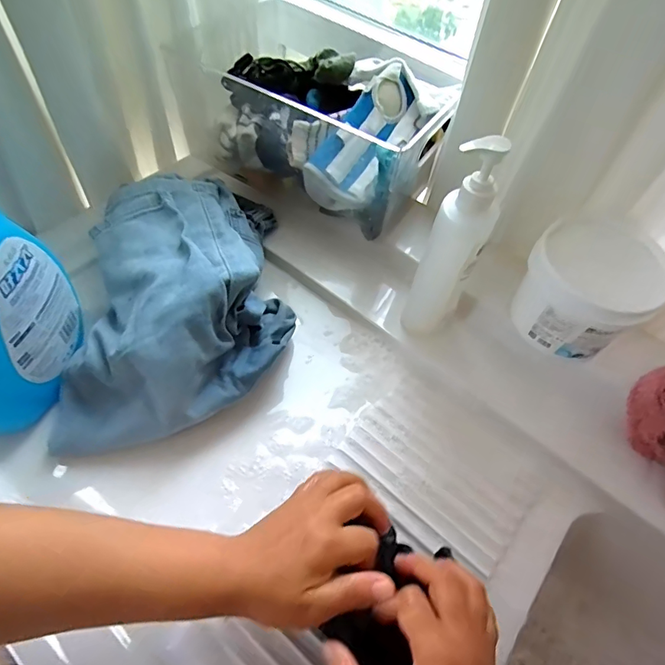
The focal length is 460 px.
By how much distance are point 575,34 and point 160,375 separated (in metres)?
0.467

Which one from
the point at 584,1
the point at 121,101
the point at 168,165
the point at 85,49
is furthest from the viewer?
the point at 168,165

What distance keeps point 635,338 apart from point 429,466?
309 millimetres

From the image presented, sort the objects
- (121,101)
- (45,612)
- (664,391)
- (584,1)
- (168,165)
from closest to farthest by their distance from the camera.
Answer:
1. (45,612)
2. (584,1)
3. (664,391)
4. (121,101)
5. (168,165)

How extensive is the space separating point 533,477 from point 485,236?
0.260 metres

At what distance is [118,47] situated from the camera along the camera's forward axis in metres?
0.520

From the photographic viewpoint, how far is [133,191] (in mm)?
560

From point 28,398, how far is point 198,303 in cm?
19.9

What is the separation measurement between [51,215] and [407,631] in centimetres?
62.5

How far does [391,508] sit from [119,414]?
27.8cm

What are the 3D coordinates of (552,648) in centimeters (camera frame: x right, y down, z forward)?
(25.3, 36.4, 52.4)

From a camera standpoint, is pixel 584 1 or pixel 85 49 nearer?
pixel 584 1

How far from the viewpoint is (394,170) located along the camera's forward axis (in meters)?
0.477

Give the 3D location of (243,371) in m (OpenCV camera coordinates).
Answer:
(-0.089, 0.039, 0.451)

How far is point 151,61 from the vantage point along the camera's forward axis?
56.5 centimetres

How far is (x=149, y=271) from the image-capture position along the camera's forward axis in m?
0.460

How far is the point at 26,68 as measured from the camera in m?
0.488

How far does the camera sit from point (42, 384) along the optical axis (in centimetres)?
44.6

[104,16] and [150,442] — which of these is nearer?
[150,442]

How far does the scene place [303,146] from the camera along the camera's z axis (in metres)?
0.556

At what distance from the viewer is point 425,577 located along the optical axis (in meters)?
0.331

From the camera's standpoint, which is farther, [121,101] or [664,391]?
[121,101]

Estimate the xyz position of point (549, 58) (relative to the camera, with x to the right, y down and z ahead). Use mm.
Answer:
(201, -254, 422)
